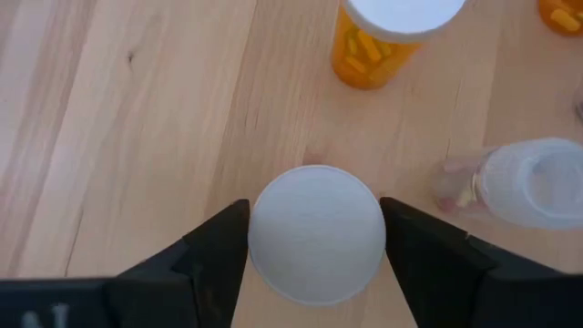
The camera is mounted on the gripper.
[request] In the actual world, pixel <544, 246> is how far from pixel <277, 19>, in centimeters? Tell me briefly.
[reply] A straight line from pixel <544, 246> to pixel <277, 19> would be 19.3 cm long.
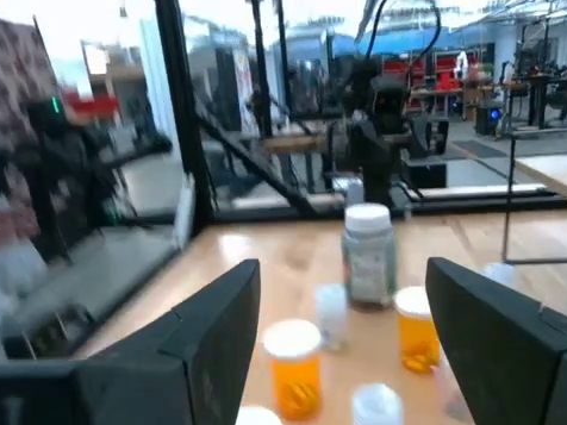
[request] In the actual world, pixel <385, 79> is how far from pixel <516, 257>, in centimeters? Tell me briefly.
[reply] A straight line from pixel <385, 79> to pixel <516, 257> would be 32.9 cm long.
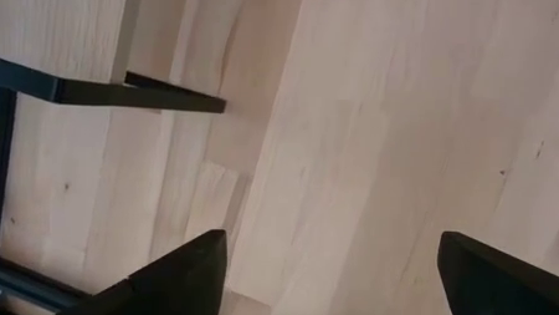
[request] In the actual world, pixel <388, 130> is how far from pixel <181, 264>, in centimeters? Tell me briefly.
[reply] A straight line from pixel <388, 130> to pixel <181, 264> would be 25.9 cm long.
